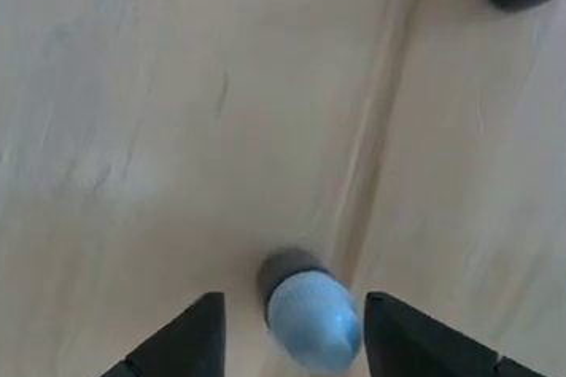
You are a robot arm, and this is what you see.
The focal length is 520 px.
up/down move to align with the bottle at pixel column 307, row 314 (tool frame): up: 0.004m
